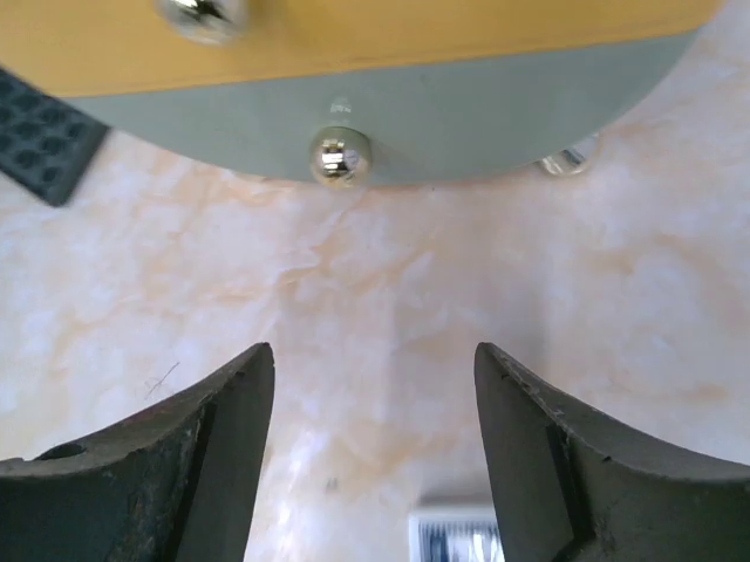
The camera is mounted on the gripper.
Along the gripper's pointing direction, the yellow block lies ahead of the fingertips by 69 millimeters.
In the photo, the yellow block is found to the left of the gripper.
